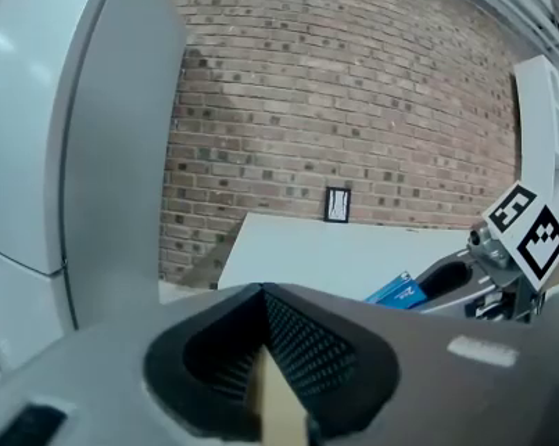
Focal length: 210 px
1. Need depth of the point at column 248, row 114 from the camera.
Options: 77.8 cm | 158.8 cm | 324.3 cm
77.8 cm
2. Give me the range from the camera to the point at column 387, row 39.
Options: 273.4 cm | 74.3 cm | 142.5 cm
74.3 cm
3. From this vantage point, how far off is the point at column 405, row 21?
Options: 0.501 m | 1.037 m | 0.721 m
0.721 m
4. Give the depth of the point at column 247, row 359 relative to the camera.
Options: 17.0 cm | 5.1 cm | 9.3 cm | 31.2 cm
9.3 cm
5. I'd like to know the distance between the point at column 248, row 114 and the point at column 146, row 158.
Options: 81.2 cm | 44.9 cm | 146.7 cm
44.9 cm
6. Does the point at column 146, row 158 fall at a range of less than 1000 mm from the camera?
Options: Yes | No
Yes
